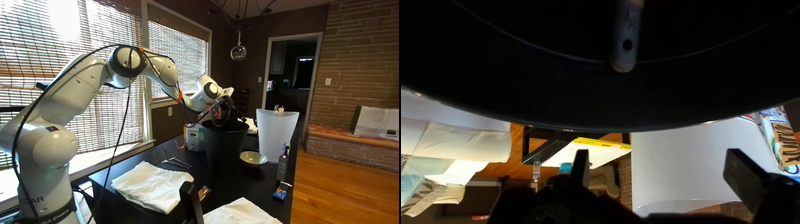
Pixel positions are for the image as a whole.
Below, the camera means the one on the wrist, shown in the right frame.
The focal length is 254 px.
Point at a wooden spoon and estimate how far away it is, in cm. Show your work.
Location: (625, 56)
Endpoints: (613, 34), (638, 37)
Apparent size = sqrt((638 - 613)^2 + (37 - 34)^2) = 25 px
True size: about 2.1 cm
Depth = focal length * true size / apparent size = 254 * 2.1 / 25 = 21.3 cm
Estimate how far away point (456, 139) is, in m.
1.440
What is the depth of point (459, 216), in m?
3.589
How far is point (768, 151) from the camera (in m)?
0.362
